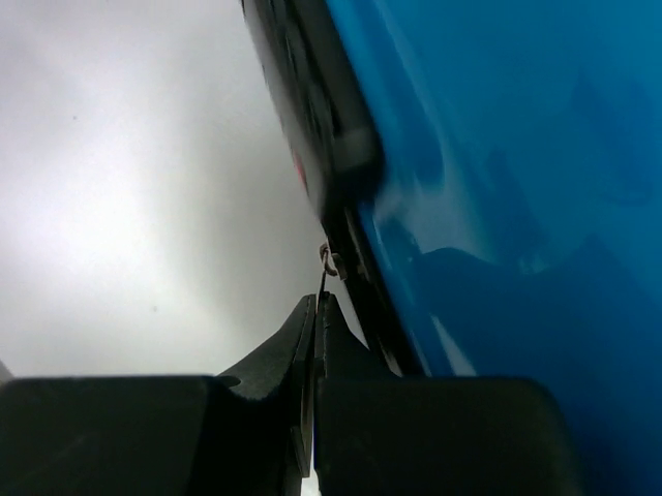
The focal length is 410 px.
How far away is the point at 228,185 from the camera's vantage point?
0.883ft

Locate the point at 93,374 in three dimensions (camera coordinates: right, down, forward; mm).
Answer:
(-149, 77, 244)

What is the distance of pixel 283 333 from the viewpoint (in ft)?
0.343

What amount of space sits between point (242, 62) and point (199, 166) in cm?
8.6

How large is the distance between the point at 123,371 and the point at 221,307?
2.78 inches

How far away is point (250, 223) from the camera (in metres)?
0.261

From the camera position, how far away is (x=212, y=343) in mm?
243

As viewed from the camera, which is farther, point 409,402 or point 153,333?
point 153,333

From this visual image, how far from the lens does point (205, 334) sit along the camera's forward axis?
24.5 cm

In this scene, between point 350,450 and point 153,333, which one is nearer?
point 350,450

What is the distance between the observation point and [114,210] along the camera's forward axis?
270 mm

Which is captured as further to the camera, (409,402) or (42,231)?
(42,231)

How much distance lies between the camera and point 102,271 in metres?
0.260

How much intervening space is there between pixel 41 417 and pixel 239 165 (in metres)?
0.255

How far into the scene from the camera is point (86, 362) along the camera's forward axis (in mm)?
246

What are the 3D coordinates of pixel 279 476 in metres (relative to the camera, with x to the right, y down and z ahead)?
(-0.009, 0.036, 0.064)

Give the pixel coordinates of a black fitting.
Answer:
[310, 103]

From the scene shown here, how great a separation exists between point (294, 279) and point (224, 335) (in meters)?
0.053
